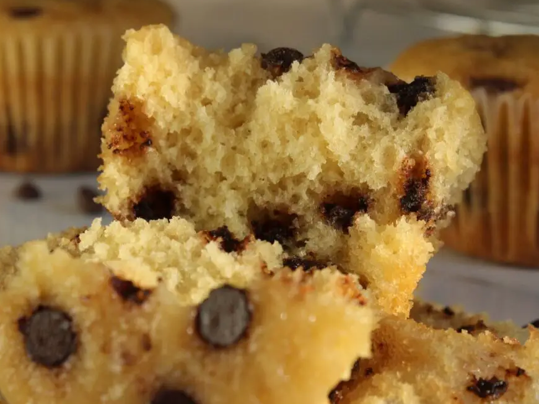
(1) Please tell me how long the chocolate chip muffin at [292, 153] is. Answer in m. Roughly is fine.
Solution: 0.06
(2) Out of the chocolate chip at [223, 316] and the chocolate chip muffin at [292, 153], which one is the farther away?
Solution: chocolate chip muffin
